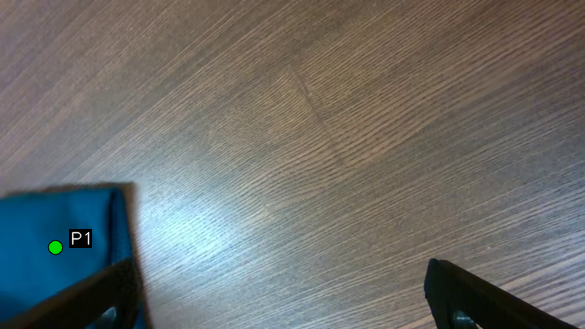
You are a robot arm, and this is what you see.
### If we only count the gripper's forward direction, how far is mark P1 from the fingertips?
18.2 centimeters

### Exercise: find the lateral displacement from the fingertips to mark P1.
left 26.0 centimeters

